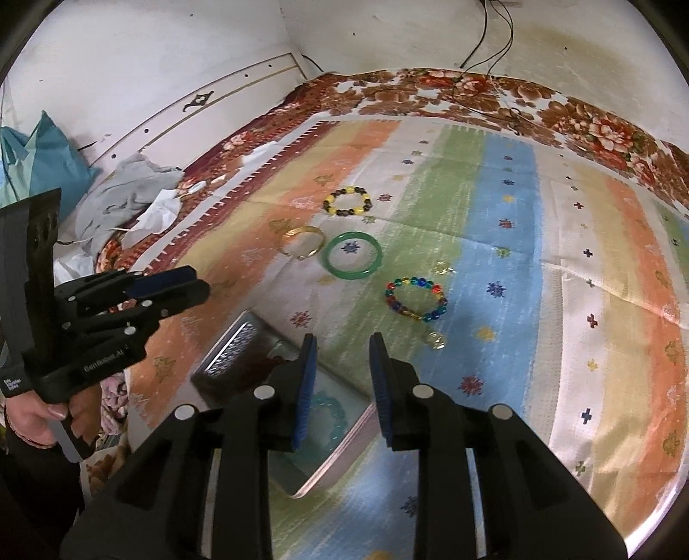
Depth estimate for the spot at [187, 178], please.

Approx. 64.9 cm

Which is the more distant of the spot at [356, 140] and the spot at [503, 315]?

The spot at [356, 140]

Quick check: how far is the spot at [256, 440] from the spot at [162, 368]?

Approx. 31.2 cm

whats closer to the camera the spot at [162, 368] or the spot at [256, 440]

The spot at [256, 440]

